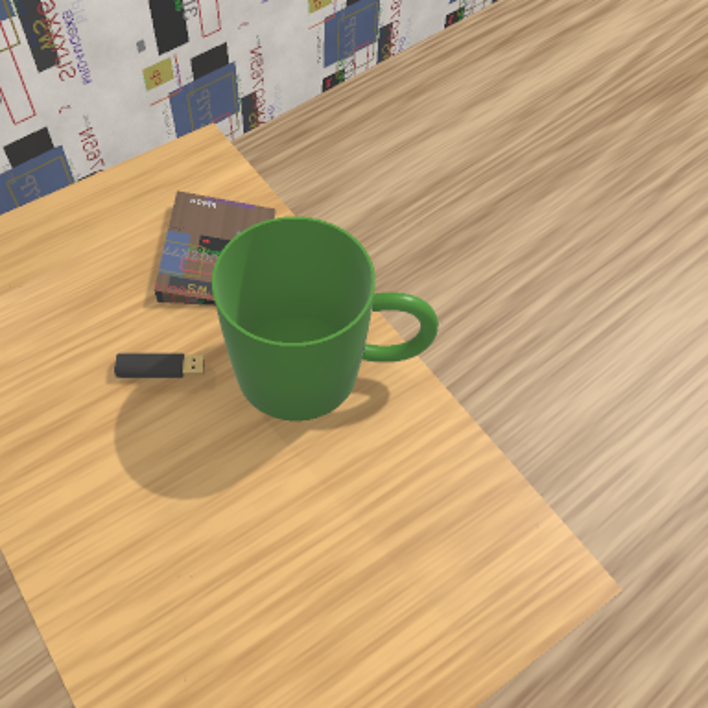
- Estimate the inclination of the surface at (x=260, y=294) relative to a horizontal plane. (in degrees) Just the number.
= 86
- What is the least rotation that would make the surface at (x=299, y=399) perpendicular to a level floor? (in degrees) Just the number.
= 4
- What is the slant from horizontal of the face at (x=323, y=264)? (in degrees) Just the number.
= 87
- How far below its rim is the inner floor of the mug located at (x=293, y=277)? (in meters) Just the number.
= 0.09
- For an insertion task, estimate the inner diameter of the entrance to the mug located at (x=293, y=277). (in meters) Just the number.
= 0.08
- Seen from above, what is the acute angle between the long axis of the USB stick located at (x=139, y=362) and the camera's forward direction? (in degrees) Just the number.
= 84
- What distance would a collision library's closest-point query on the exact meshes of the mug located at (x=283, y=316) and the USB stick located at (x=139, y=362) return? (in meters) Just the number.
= 0.02
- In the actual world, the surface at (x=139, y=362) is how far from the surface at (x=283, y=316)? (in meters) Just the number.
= 0.09
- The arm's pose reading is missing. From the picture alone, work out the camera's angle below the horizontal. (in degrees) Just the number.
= 58
